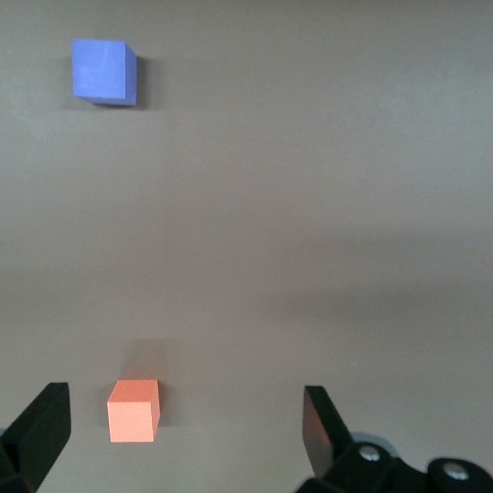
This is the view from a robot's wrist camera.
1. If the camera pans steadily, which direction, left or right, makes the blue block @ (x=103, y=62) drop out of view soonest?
Right.
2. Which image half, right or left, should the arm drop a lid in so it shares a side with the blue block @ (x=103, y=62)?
Left.
